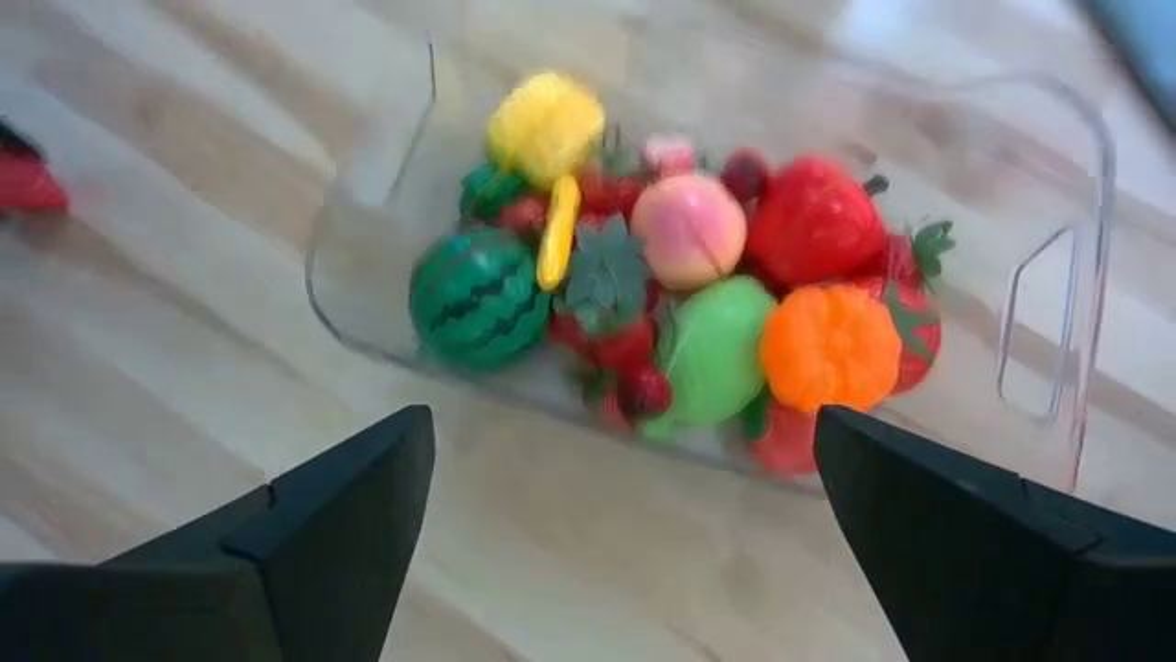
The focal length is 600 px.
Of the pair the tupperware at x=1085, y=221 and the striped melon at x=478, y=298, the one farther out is the tupperware.
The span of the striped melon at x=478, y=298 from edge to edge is 2.0 in.
